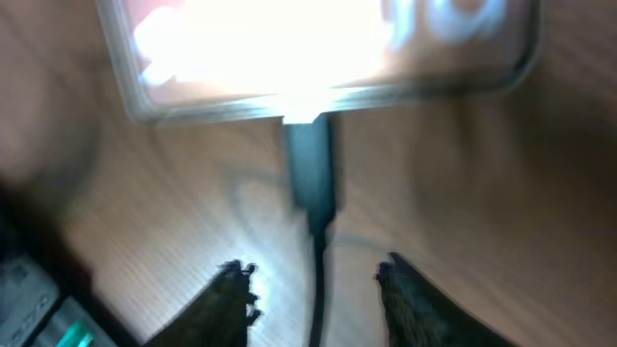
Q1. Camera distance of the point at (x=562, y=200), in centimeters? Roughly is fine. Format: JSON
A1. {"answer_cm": 23}

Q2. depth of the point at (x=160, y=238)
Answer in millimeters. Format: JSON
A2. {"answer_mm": 285}

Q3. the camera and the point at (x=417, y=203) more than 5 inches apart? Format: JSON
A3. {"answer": true}

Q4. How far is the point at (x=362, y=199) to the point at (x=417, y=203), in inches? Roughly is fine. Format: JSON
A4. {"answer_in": 2}

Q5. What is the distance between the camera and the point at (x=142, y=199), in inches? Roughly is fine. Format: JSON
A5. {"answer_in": 12}

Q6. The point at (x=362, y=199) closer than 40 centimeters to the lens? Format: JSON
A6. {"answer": true}

